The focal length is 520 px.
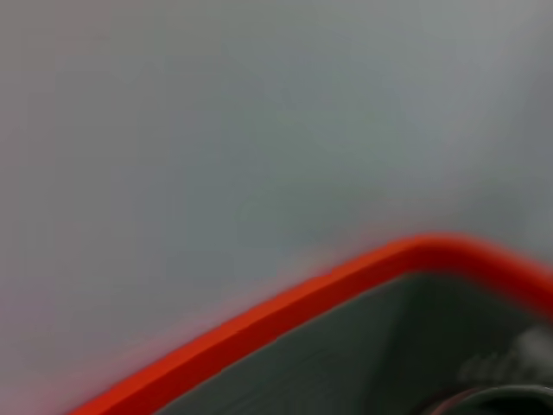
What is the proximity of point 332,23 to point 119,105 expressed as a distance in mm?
97

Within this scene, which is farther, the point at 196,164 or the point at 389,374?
the point at 389,374

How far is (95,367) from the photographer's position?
0.791 ft

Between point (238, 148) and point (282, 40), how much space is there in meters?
0.05

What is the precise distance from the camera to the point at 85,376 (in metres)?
0.24

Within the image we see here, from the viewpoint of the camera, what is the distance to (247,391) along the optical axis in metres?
0.30

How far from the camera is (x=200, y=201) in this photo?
0.23 meters

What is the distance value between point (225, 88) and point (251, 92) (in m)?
0.01

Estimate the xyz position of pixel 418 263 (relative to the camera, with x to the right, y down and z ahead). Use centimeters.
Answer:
(9.1, 3.2, 32.4)

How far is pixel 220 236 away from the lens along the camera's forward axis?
0.25 meters

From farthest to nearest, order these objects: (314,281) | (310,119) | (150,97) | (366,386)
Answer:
(366,386), (314,281), (310,119), (150,97)

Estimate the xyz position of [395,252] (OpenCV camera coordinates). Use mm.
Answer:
(74, 24, 315)

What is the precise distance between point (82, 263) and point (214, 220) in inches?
2.33

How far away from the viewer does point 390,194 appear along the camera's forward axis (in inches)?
12.10

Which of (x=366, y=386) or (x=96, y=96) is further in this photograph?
(x=366, y=386)

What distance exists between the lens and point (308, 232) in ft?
0.92

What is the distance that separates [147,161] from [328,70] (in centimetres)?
9.1

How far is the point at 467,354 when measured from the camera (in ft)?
1.15

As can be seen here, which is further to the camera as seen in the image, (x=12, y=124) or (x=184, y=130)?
(x=184, y=130)

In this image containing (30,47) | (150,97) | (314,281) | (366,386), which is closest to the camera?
(30,47)

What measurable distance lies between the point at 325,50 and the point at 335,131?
0.04 meters

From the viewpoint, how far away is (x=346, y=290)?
0.30 meters

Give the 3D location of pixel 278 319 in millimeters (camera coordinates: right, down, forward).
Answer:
(4, 58, 284)
